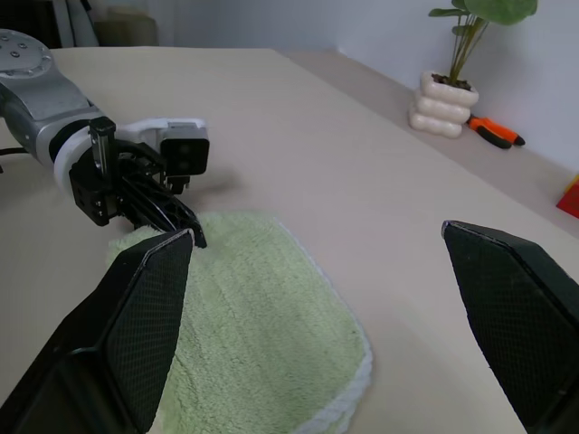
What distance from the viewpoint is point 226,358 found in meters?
0.22

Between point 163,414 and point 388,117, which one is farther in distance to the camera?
point 388,117

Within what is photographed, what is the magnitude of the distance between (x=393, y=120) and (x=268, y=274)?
447 mm

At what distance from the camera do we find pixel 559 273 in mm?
67

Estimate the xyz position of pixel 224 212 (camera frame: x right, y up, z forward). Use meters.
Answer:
(-0.056, 0.003, 0.328)

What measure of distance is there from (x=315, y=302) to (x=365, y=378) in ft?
0.20

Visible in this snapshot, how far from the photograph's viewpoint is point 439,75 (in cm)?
61.3

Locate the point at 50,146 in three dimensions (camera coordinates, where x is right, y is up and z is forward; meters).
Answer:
(-0.165, 0.048, 0.248)

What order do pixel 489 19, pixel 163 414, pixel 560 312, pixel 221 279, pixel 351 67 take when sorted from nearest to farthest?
pixel 560 312 < pixel 163 414 < pixel 221 279 < pixel 489 19 < pixel 351 67

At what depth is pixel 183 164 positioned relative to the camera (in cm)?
28.8

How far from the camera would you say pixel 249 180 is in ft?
1.24

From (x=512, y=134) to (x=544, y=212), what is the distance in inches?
9.37

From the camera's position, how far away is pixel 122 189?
0.23m

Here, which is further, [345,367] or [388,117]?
[388,117]

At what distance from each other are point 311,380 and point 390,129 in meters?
0.46

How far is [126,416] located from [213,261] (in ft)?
0.69

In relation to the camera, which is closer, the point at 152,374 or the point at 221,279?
the point at 152,374

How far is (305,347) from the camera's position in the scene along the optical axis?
232 millimetres

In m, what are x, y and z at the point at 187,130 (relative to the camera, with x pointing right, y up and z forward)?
(-0.078, 0.067, 0.283)

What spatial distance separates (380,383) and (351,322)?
4.6 cm

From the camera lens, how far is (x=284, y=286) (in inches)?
10.61

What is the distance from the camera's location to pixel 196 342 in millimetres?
224

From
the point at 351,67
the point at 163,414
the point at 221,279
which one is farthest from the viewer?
the point at 351,67
